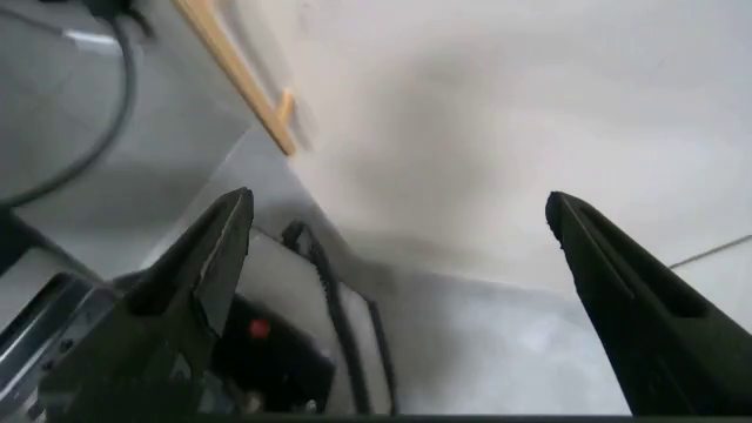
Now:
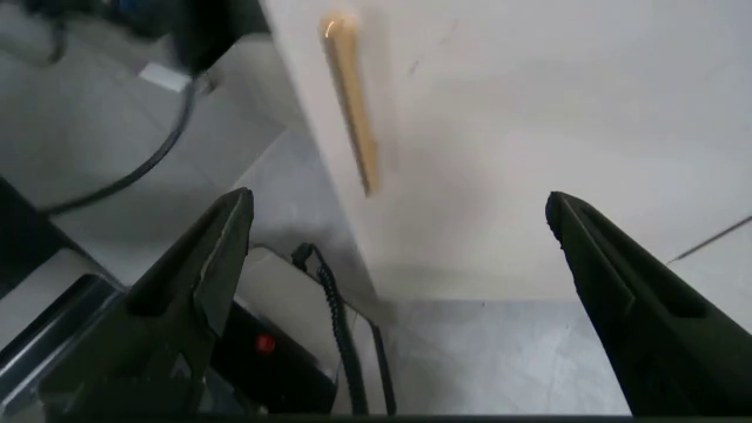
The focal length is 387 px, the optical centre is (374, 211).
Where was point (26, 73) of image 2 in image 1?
out of view
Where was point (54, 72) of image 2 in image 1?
out of view
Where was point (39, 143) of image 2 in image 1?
out of view
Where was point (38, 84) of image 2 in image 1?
out of view
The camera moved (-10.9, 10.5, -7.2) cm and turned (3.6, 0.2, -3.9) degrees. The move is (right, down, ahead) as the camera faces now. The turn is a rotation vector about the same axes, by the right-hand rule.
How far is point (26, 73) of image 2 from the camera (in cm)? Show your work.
In image 1: out of view, so can't triangulate
Depth by eye ≈ 55.4 cm
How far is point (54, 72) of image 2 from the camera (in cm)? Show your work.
In image 1: out of view, so can't triangulate
Depth by eye ≈ 58.0 cm
